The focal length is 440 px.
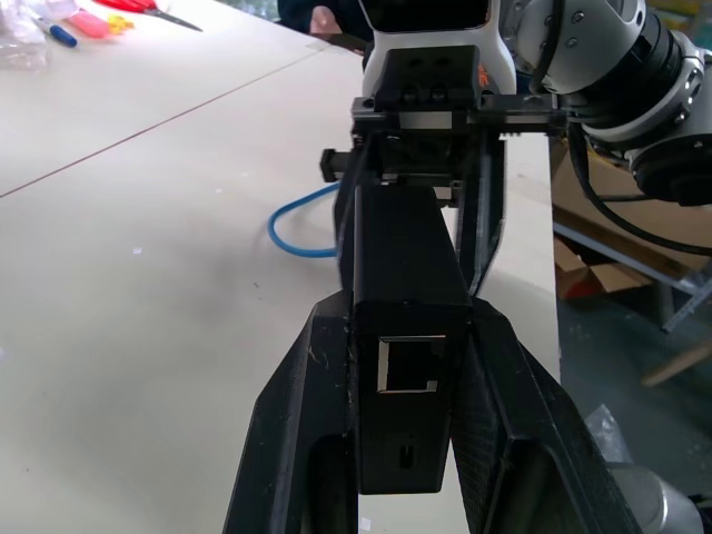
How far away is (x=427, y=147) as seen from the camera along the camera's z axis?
15.5cm

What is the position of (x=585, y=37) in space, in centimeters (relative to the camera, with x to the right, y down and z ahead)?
(11.1, -11.3, 20.8)

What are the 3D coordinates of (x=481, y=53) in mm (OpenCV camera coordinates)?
(45, -77, 154)

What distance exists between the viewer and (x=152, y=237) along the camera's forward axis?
29.3 centimetres

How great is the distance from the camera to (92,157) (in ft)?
1.11

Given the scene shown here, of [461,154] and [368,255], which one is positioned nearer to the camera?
[368,255]

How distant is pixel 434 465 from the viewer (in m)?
0.09

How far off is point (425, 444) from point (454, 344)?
0.94 inches

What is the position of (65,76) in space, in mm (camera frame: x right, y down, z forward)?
(-280, -189, 418)

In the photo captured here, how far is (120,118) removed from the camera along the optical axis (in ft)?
1.28

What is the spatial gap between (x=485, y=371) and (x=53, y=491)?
0.19 m

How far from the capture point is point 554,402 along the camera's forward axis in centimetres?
6.5

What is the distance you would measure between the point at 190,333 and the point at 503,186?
0.608ft

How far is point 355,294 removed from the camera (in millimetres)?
77

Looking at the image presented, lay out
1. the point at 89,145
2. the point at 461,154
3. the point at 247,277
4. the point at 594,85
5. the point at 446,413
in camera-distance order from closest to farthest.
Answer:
the point at 446,413 → the point at 461,154 → the point at 594,85 → the point at 247,277 → the point at 89,145

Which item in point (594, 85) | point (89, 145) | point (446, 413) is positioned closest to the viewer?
point (446, 413)

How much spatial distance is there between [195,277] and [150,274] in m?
0.03

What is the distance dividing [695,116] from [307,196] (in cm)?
26.4

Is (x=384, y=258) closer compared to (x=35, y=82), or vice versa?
(x=384, y=258)

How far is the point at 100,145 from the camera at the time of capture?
355 millimetres

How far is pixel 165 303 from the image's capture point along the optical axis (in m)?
0.26

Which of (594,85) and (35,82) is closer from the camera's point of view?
(594,85)
